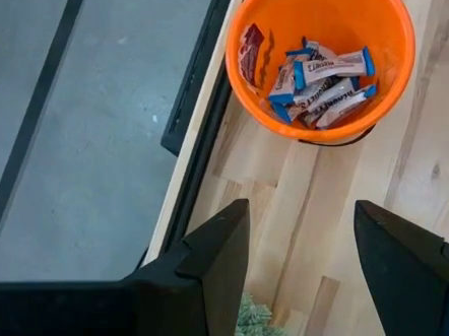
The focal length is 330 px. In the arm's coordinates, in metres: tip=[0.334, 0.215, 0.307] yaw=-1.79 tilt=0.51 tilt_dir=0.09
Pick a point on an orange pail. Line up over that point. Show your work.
Orange pail: pixel (336, 9)
Going straight down, the gripper lands at: (324, 204)
Error right in the picture ≈ 0.021 m
Error up in the picture ≈ 0.206 m
Picture right, in the arm's axes = (cos(yaw), sin(yaw)) = (cos(-1.79), sin(-1.79)) = (-0.217, -0.976)
Picture up, in the arm's axes = (-sin(yaw), cos(yaw)) = (0.976, -0.217)
Move = error right · picture right + error up · picture up = 0.021 · (-0.217, -0.976) + 0.206 · (0.976, -0.217) = (0.196, -0.065) m
Target = tip + move = (0.334, 0.215) + (0.196, -0.065) = (0.530, 0.150) m
Distance to move = √(0.196² + (-0.065)²) = 0.206 m
Lined up to begin with (within 0.02 m)? 0.206 ≥ 0.02, so no
